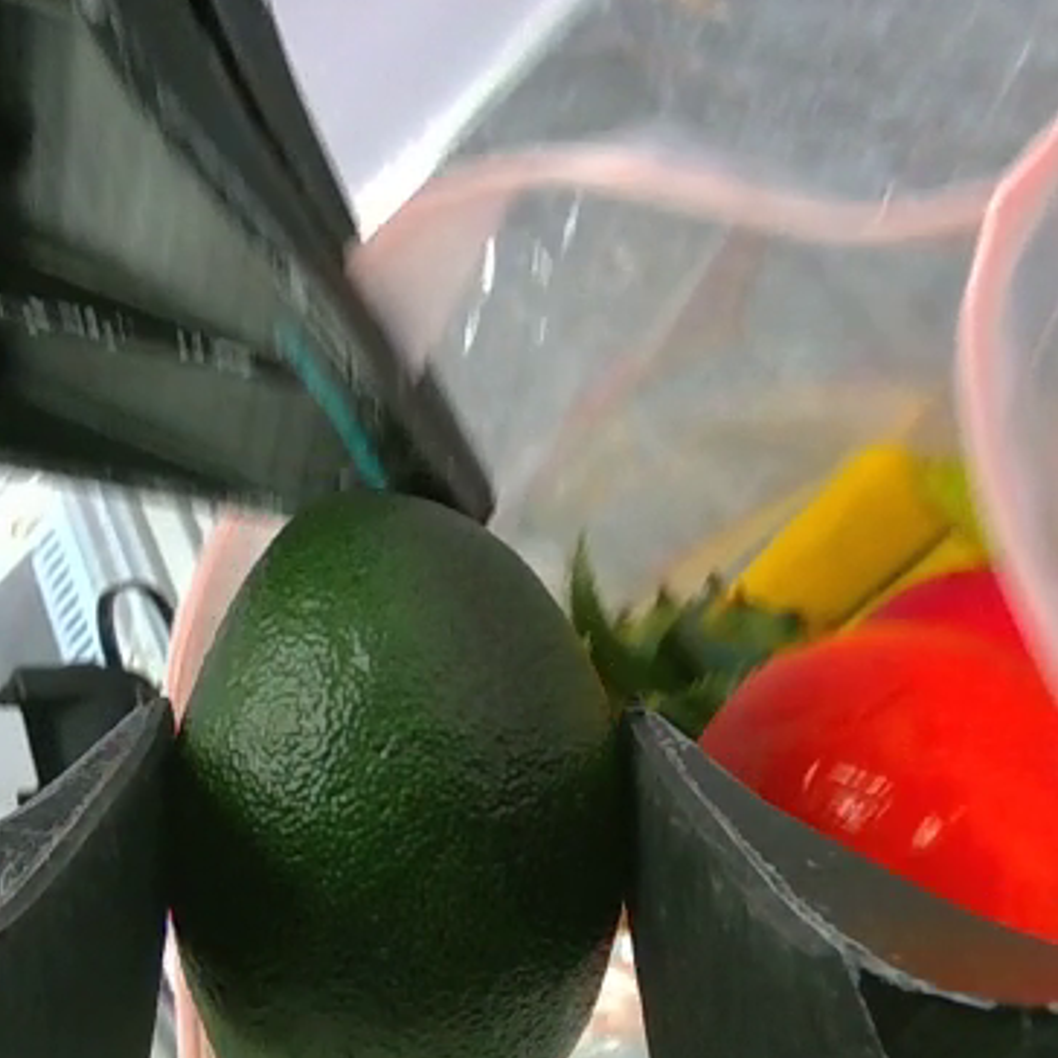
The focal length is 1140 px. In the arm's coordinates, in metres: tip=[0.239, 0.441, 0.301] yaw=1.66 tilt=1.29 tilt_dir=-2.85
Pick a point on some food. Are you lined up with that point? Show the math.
Food: at (402, 818)
Going straight down, the gripper lands at: (404, 733)
Error right in the image: about 0.015 m
Error up in the image: about -0.015 m
Image right, in the arm's axes = (cos(yaw), sin(yaw)) = (cos(1.66), sin(1.66)) = (-0.089, 0.996)
Image up, in the arm's axes = (-sin(yaw), cos(yaw)) = (-0.996, -0.089)
Move = error right * image right + error up * image up = 0.015 * (-0.089, 0.996) + (-0.015) * (-0.996, -0.089) = (0.014, 0.016) m
Goal = tip + move = (0.239, 0.441) + (0.014, 0.016) = (0.253, 0.457) m
Length of the move = sqrt(0.014^2 + 0.016^2) = 0.021 m
Lined up (within 0.02 m)? 0.021 >= 0.02, so no
